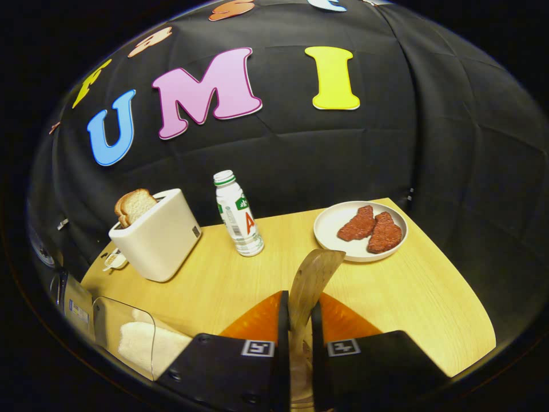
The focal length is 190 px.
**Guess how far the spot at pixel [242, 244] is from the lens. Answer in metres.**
Around 0.371 m.

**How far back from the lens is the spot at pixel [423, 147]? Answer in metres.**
Around 0.502 m.

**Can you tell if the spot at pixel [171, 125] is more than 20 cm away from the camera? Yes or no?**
Yes.

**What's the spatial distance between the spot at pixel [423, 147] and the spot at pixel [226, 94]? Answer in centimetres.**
Around 73.7 cm.

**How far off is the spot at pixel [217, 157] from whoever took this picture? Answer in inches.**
Around 21.6 in.

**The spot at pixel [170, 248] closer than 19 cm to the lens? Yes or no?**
No.

